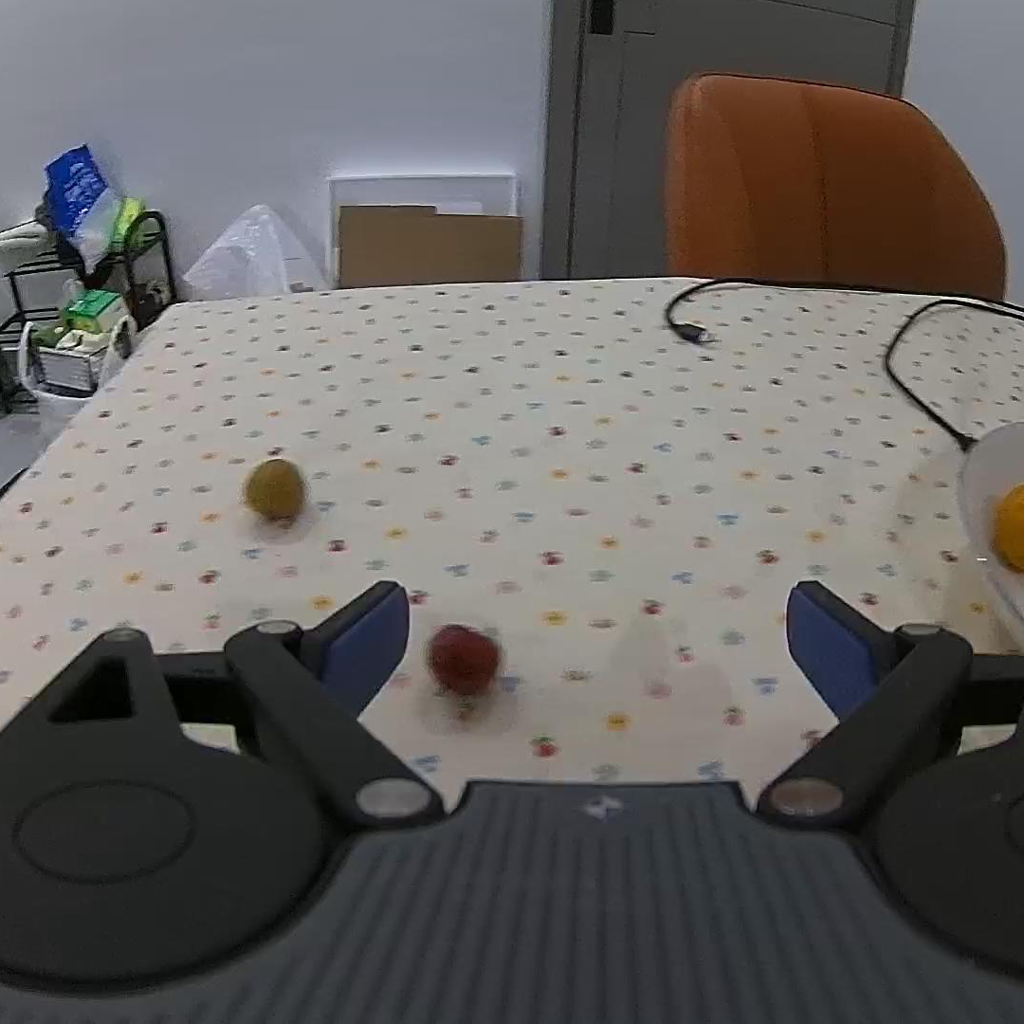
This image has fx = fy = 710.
Input: Suppose the yellow-green fruit near (x=273, y=489) is centered in the frame; which way should the camera turn to center the small red fruit near (x=465, y=660) instead, right or left?
Output: right
Input: Which direction, left or right, would the small red fruit near (x=465, y=660) need to go to end up on the other side of the yellow-green fruit near (x=273, y=489) as seen by the camera?
Output: left
